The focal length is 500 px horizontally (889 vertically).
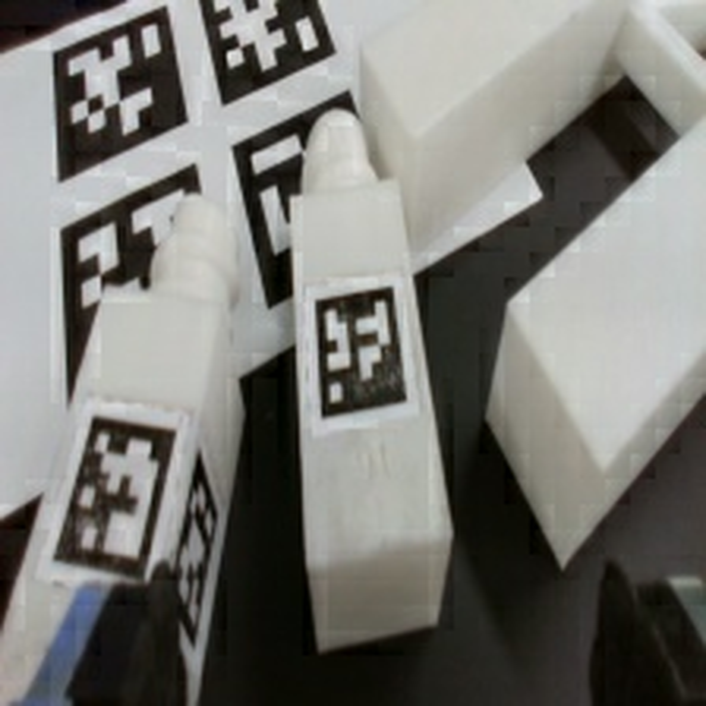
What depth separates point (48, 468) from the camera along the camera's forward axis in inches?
5.61

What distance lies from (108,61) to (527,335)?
18.0 centimetres

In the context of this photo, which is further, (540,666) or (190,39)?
(190,39)

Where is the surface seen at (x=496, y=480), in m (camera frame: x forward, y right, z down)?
(0.140, 0.039, 0.021)

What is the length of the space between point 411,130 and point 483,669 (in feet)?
0.276

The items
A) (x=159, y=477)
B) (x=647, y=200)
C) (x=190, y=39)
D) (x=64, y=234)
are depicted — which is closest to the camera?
(x=159, y=477)

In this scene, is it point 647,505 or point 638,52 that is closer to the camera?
point 647,505

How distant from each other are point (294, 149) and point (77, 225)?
77 mm

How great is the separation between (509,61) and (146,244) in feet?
0.406

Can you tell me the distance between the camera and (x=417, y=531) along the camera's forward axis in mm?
102

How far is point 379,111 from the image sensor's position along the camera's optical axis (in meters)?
0.155

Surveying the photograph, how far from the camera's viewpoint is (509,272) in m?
0.165

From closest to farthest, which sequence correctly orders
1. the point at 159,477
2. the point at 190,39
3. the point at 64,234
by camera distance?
the point at 159,477
the point at 64,234
the point at 190,39

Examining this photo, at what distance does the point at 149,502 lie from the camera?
0.354 feet

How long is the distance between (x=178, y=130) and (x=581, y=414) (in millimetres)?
153

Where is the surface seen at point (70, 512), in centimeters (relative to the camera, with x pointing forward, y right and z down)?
(10.7, -6.2, 2.0)

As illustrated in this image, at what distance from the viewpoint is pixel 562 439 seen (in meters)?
0.116

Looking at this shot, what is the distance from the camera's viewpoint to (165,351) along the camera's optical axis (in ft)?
0.398

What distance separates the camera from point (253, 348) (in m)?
0.156

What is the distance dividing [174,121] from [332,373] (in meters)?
0.112

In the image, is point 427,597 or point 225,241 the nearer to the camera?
point 427,597

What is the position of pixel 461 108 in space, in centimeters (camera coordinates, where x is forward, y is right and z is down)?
(14.9, 3.1, -4.0)

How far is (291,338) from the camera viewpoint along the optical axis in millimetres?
157
